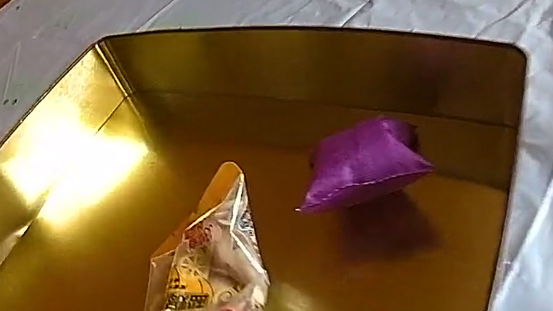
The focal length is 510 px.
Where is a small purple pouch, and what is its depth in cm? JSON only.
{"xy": [364, 162], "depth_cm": 21.1}
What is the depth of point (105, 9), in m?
0.453
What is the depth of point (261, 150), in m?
0.272
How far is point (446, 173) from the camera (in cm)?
23.6
